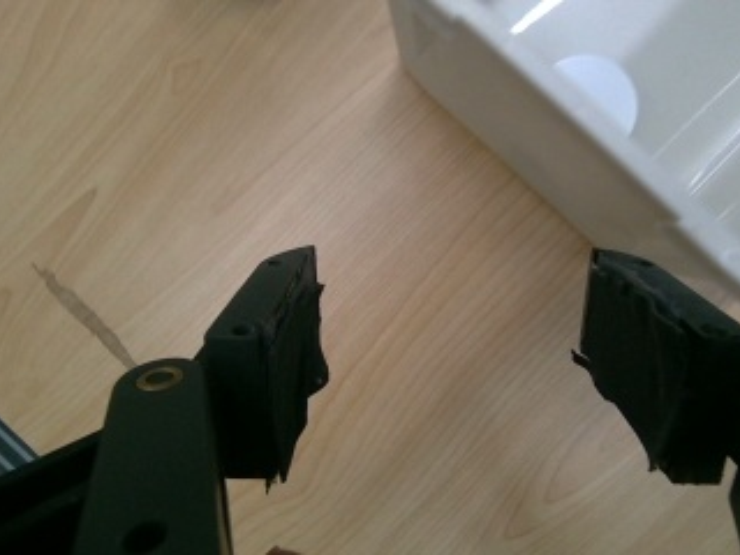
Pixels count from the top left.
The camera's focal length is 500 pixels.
In this picture, how far from the camera is the box wall @ <609, 174> in millimetres?
Roughly 135 millimeters
Which has the larger depth value, the spot at pixel <163, 264> or the spot at pixel <248, 354>?
The spot at pixel <163, 264>
For this image, determine the depth of the spot at pixel <324, 447>. Answer in millimetres.
Roughly 259 millimeters
The spot at pixel <216, 84>: more than 400 millimeters from the lens or not?
No
Is the spot at pixel <419, 126> out past 500 millimeters from the camera?
No
Need depth of the spot at pixel <86, 128> from the camera. Answer in millimetres.
Roughly 263 millimeters
